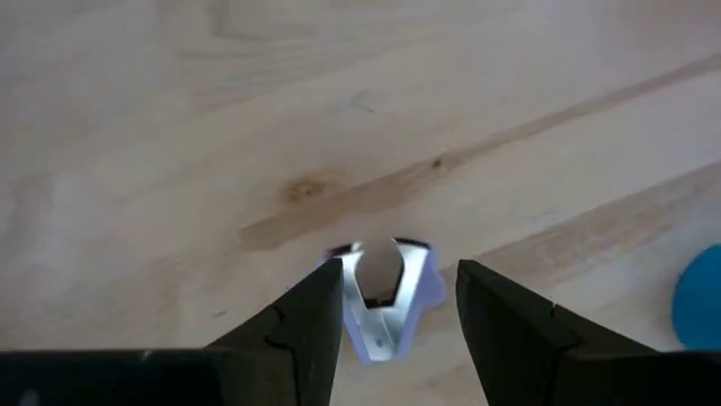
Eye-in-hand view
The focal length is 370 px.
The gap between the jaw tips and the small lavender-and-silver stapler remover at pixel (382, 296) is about 5.1 cm.
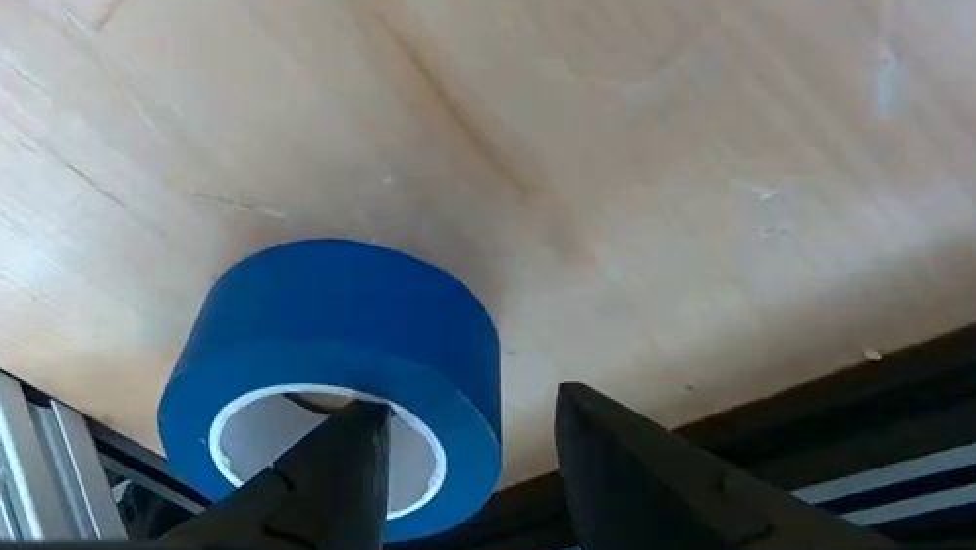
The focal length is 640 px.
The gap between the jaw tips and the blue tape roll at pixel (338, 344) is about 3.3 cm.
